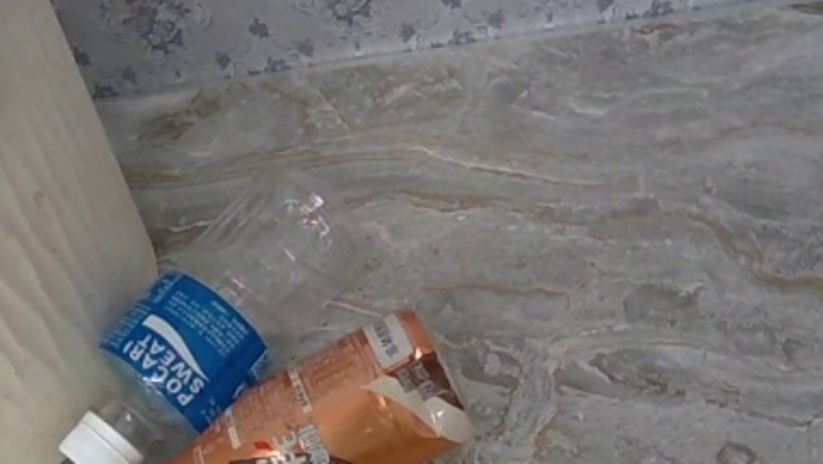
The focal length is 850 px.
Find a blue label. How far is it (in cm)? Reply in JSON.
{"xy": [185, 341], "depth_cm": 34.1}
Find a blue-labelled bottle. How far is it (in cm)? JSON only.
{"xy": [295, 224], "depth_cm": 39.7}
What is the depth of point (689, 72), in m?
0.447
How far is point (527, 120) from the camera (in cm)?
45.1
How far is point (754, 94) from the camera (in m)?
0.430
